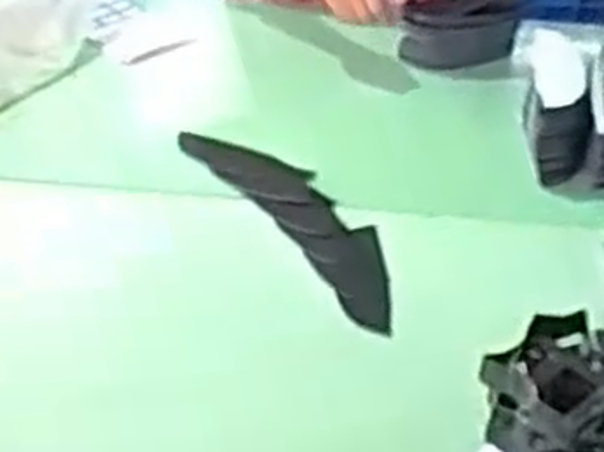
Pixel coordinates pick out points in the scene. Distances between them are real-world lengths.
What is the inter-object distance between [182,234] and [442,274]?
0.923 ft

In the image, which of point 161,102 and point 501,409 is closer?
point 501,409

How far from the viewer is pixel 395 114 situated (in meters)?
1.549

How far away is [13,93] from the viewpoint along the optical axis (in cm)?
150.5

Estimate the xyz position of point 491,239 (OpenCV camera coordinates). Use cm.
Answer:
(21.2, 1.6, 137.4)

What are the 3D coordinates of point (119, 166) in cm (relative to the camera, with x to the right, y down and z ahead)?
(-20.9, -6.8, 140.5)

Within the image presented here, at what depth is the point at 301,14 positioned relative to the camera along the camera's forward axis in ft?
5.572

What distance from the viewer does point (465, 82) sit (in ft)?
5.294

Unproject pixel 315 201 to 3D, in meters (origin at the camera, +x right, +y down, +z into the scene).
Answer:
(0.015, -0.027, 1.360)

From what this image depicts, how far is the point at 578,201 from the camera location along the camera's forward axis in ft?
4.768

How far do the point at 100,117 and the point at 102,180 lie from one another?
0.356ft

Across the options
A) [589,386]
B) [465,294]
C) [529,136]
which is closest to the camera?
[589,386]

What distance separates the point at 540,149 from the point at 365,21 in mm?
340

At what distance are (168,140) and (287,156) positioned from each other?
0.140 m

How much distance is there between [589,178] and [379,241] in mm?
284

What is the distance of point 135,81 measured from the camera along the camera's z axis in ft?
5.027

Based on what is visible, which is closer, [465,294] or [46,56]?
[465,294]

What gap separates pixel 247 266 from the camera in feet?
4.149

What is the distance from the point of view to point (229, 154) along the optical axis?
4.654 feet

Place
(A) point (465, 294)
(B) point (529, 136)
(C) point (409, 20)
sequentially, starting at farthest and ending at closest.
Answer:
(C) point (409, 20)
(B) point (529, 136)
(A) point (465, 294)

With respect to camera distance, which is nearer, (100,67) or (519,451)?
(519,451)

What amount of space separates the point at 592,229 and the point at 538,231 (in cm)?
7.3

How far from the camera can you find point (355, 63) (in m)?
1.680
